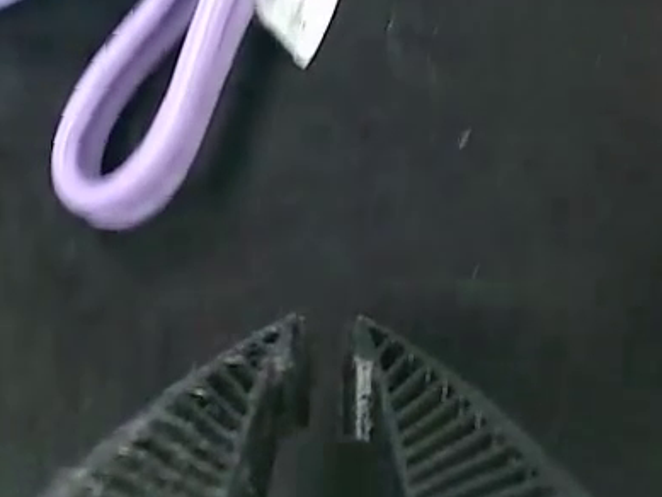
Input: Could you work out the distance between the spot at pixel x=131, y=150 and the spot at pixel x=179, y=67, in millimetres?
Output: 20mm
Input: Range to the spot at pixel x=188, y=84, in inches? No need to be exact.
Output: 6in
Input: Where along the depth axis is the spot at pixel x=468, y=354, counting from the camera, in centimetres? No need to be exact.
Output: 16cm
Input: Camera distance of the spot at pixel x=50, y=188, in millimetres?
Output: 160mm
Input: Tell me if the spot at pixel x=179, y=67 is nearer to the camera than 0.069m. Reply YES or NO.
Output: NO
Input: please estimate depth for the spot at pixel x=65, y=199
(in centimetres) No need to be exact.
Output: 15cm
